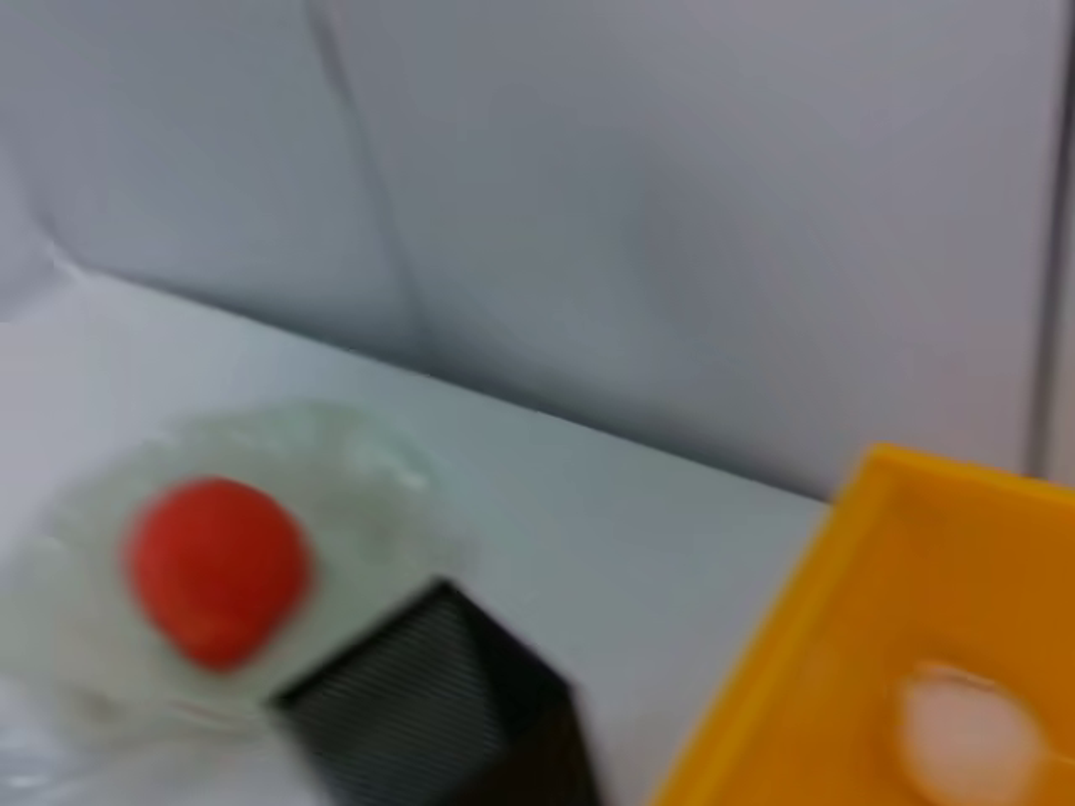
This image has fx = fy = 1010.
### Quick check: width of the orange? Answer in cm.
About 8.5 cm.

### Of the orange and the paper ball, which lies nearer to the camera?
The paper ball, I think.

